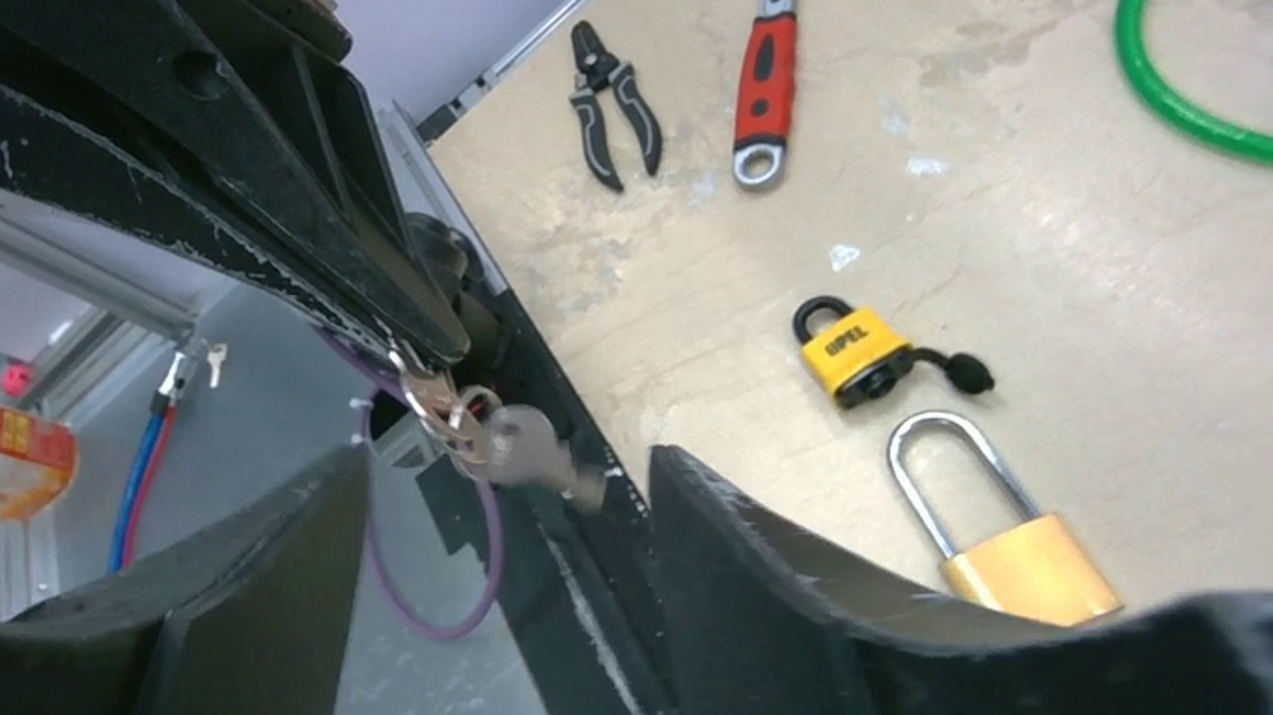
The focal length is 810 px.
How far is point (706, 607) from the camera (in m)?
0.10
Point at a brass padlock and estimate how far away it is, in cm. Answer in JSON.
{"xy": [1027, 575], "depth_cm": 35.4}
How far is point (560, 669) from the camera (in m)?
0.46
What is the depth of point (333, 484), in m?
0.12
